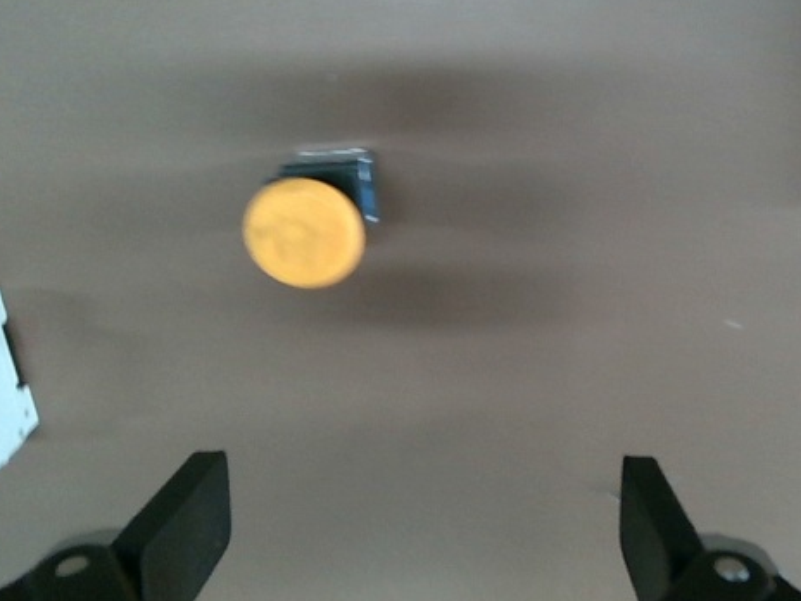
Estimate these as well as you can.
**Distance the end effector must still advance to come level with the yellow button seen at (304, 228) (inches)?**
2.7 inches

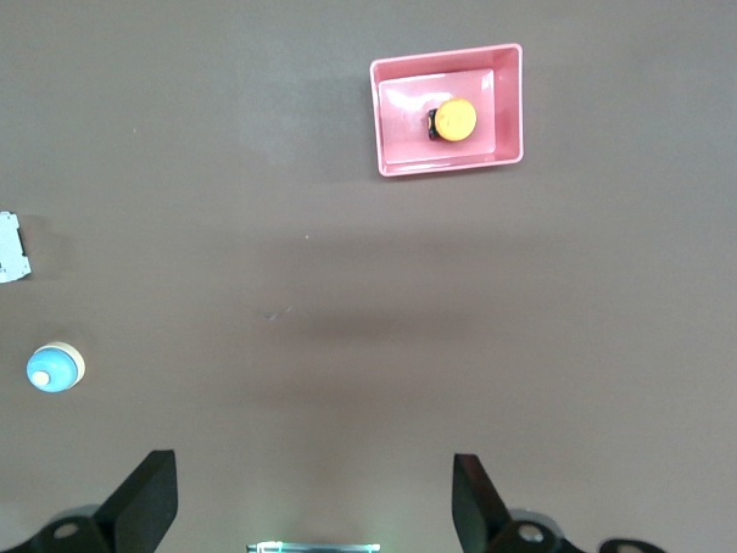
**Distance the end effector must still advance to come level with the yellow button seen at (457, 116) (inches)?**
12.2 inches

